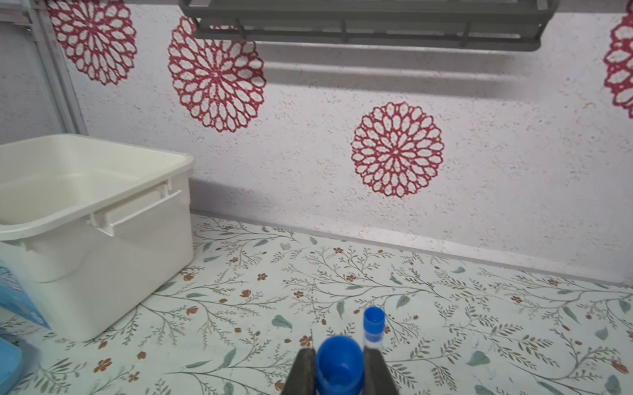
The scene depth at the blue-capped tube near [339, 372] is 9.1 cm.
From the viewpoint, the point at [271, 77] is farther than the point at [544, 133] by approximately 11.2 cm.
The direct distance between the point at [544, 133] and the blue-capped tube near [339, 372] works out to 52.8 cm.
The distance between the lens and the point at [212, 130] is 64.1 cm.
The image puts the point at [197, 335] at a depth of 39.4 cm.
